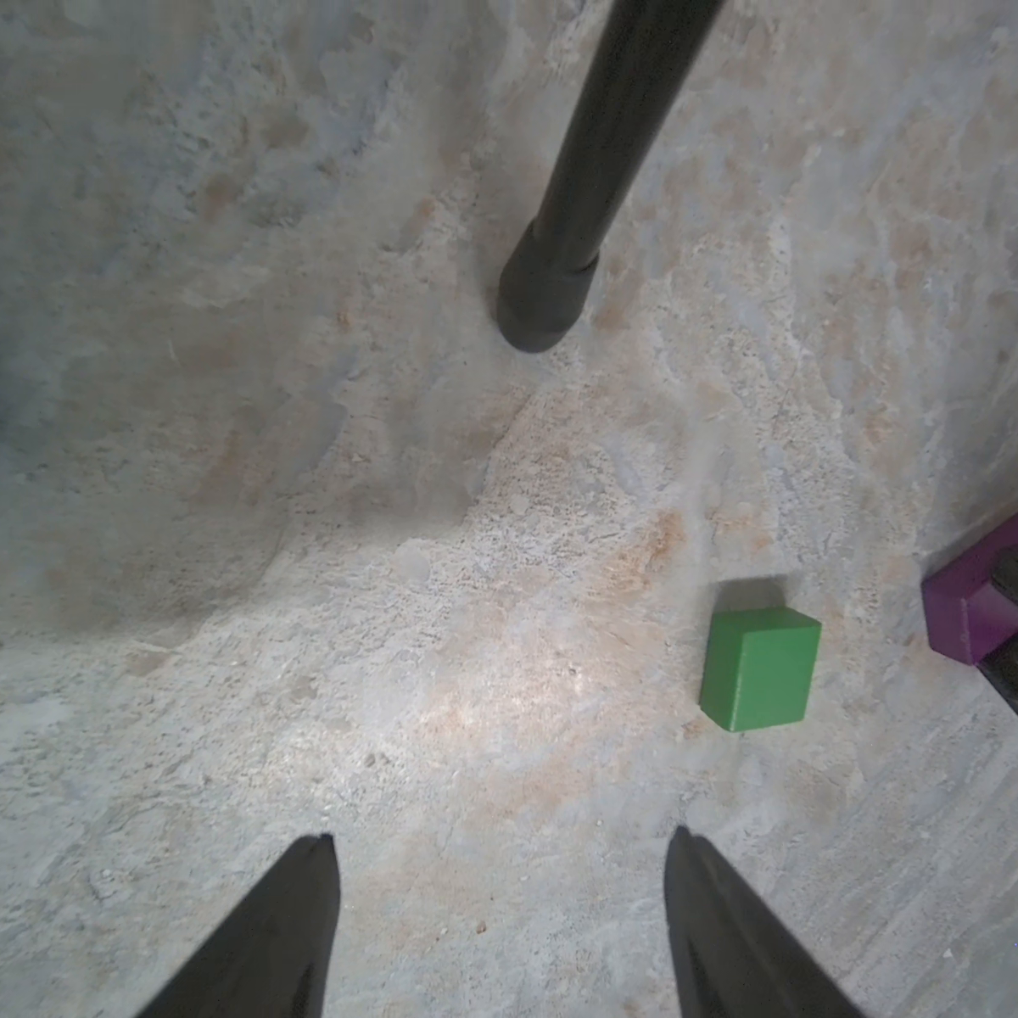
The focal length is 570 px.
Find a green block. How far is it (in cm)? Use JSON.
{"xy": [767, 641], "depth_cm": 16.1}
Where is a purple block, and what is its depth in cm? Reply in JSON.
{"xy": [970, 617], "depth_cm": 18.9}
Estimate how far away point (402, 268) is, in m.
0.120
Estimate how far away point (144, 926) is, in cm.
13.7
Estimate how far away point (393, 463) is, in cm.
13.0
